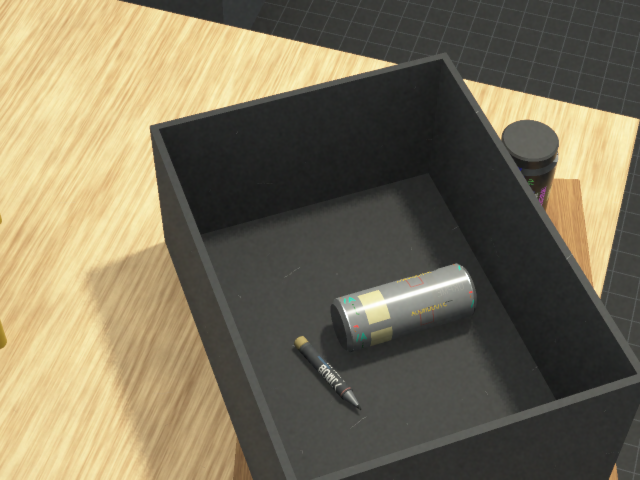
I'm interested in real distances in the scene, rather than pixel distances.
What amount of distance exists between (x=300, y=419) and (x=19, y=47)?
23.81 inches

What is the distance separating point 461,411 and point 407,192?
0.272 meters

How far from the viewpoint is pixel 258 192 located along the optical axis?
4.163 feet

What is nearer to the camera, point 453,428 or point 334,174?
point 453,428

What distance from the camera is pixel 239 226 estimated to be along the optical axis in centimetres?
129.4

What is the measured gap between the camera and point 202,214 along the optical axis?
1264 mm

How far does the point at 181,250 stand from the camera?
117.0 cm

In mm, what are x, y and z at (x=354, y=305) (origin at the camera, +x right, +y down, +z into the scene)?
(32, 61, 1168)

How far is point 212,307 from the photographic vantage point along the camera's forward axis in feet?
3.503

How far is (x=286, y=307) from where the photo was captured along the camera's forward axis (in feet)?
4.037

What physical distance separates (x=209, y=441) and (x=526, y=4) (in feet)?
5.657

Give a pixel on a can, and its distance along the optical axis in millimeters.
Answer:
[403, 307], 1172 millimeters

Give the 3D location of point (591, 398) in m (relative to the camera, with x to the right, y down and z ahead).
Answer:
(0.213, 0.124, 0.976)

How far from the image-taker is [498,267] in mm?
1220

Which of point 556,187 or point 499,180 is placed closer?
point 499,180

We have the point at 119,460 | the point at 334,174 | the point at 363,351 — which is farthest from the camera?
the point at 334,174

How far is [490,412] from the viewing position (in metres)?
1.158

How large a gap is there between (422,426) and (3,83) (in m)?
0.641
